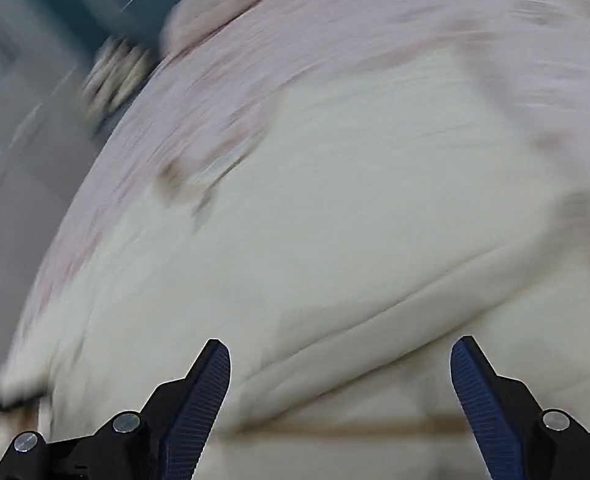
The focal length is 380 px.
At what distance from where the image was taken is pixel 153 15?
1413 millimetres

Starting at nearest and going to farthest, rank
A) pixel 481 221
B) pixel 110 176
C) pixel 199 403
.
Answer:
1. pixel 199 403
2. pixel 481 221
3. pixel 110 176

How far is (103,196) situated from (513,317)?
752 mm

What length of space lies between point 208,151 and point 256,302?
1.025ft

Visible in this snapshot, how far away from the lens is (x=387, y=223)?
0.751 ft

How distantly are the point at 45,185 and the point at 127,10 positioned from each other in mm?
860

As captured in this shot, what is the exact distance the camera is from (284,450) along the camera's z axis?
166mm

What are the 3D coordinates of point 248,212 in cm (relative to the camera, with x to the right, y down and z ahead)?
(-3.9, -2.3, 31.7)

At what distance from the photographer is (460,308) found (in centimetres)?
17.1

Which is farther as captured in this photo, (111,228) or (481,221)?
(111,228)

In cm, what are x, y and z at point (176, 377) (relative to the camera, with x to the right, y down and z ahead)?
(-8.6, 9.6, 24.9)

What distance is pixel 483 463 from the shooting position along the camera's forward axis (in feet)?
0.367

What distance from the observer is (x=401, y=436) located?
13.9 centimetres

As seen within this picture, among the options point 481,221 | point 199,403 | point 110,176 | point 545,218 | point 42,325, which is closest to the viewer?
point 199,403

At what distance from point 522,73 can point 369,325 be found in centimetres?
24.0

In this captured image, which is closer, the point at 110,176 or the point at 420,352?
the point at 420,352

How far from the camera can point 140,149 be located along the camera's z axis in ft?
2.412

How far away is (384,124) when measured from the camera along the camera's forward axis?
304 millimetres

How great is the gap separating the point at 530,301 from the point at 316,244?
135mm

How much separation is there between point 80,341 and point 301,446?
1.023ft

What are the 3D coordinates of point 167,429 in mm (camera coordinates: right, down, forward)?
(-30, 43, 76)

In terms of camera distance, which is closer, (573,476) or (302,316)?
(573,476)

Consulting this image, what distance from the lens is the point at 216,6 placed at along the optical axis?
1.100m
